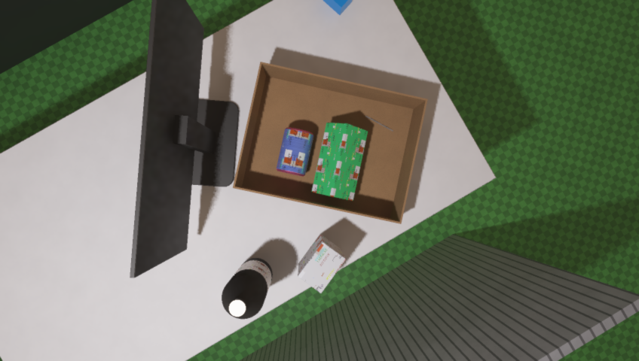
Operator: closest to cam between the can near x=295, y=151 and the bottle near x=247, y=289?
A: the bottle
B: the can
Robot: A
Operator: closest to cam between the monitor near x=175, y=130 and the spot at x=397, y=103?
A: the spot at x=397, y=103
B: the monitor near x=175, y=130
Robot: B
Operator: Hey, which is nearer the camera, the spot at x=593, y=146 or the box near x=320, y=263?
A: the box near x=320, y=263
B: the spot at x=593, y=146
Robot: A
Operator: Length of the straight line joining the monitor near x=175, y=130 and the can near x=295, y=151?
A: 62.5 cm
B: 30.6 cm
C: 127.5 cm
Robot: B
Operator: camera to the spot at x=307, y=138 distance pls
A: 108.3 cm
B: 184.7 cm
Robot: A
Operator: What is the depth value of the spot at x=409, y=109?
A: 29.3 cm
B: 230.8 cm
C: 116.0 cm
D: 58.3 cm
Robot: C
Operator: From the camera, how far is the spot at x=389, y=327?
A: 463.6 cm
B: 137.2 cm
C: 252.2 cm
D: 74.7 cm
Robot: B
Operator: Please tell me the depth of the spot at x=211, y=185 as seen from the camera.
A: 178.8 cm
B: 45.5 cm
C: 113.3 cm
D: 71.8 cm
Robot: C
